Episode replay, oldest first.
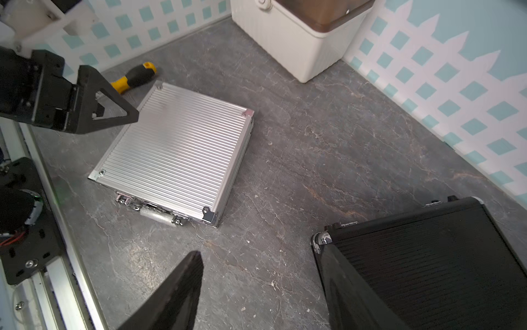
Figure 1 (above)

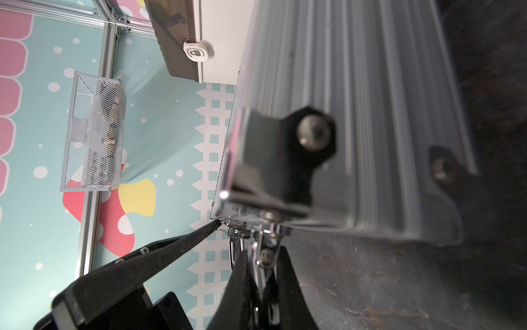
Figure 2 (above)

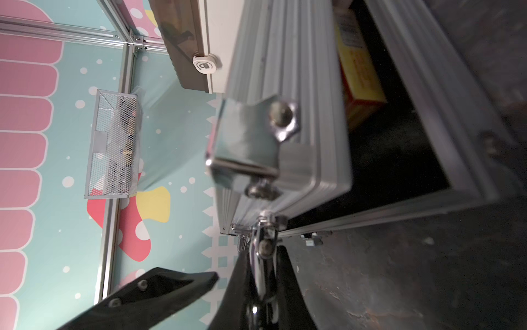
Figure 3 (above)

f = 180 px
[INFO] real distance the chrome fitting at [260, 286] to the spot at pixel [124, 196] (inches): 20.2
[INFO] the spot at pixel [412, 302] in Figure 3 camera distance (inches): 3.6
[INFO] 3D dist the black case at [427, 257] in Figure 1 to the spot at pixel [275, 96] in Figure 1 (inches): 15.5
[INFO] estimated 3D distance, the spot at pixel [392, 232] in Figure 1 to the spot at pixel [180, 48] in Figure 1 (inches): 23.8
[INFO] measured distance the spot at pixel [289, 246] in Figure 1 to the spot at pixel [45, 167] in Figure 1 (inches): 18.5
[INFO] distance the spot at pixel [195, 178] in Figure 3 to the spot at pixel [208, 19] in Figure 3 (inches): 17.0
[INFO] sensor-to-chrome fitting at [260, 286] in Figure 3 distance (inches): 2.9
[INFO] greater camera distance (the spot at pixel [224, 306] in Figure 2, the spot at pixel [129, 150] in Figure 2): spot at pixel [129, 150] in Figure 2
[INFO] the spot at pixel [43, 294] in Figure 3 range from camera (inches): 19.8
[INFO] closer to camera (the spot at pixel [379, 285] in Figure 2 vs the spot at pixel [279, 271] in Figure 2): spot at pixel [279, 271] in Figure 2
